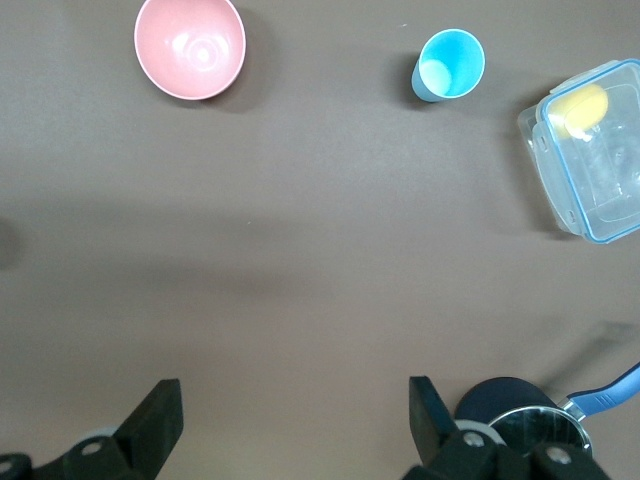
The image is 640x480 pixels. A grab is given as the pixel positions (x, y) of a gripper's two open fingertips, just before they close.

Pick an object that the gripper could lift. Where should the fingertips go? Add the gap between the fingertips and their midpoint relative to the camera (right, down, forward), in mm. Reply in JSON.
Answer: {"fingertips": [[413, 95], [430, 81]], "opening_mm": 27, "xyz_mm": [125, -193, 486]}

